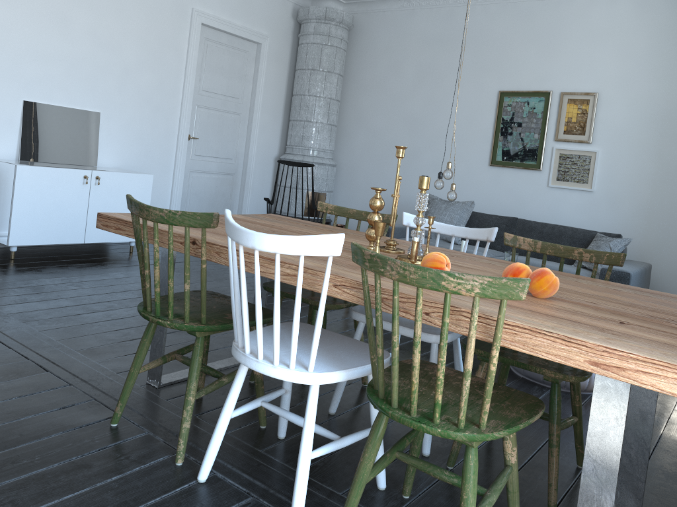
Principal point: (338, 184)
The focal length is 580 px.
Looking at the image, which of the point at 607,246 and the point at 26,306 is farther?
the point at 607,246

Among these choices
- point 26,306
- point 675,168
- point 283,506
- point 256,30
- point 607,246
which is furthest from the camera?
point 256,30

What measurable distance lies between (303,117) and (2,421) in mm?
5389

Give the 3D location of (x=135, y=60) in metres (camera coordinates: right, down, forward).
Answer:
(-1.97, -1.20, 5.64)

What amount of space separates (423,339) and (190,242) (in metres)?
0.92

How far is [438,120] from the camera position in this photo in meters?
6.70

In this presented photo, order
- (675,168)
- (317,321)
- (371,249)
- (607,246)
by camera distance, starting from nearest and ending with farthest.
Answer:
(317,321)
(371,249)
(607,246)
(675,168)

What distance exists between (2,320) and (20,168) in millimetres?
1692

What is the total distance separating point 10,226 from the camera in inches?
171

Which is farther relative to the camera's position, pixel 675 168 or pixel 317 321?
pixel 675 168

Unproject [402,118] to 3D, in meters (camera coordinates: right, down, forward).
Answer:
(0.77, -0.79, 6.98)

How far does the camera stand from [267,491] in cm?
178

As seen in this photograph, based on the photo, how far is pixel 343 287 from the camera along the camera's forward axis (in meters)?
1.59

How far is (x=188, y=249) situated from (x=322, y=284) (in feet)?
1.64

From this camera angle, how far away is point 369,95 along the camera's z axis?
7.28 metres

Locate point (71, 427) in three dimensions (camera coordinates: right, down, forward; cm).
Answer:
(-93, 85, 202)

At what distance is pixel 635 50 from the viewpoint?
18.1 ft

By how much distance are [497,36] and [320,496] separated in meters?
5.51

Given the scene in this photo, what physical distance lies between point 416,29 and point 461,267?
5.33m

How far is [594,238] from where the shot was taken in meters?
5.19

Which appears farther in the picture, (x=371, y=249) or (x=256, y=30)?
(x=256, y=30)

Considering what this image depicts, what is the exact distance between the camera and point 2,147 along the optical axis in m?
4.77

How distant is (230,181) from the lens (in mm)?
6902
